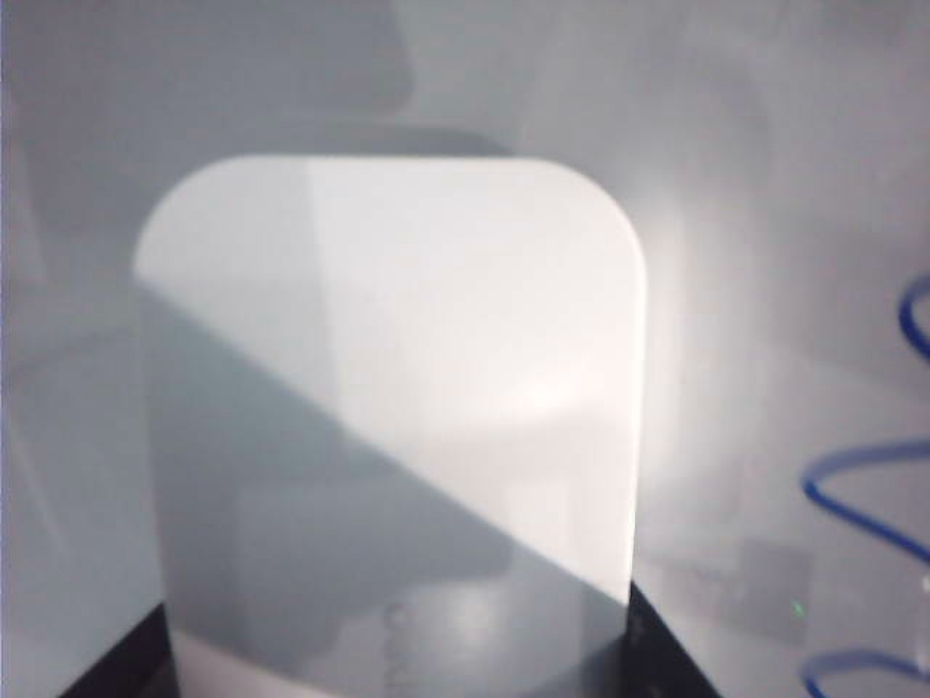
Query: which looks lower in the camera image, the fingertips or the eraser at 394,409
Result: the fingertips
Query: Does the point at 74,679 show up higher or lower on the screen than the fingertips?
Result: lower
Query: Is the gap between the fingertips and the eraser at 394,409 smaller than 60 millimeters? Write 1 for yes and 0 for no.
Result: 1
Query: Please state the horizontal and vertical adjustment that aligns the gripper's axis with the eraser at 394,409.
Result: 2 millimeters left and 29 millimeters up
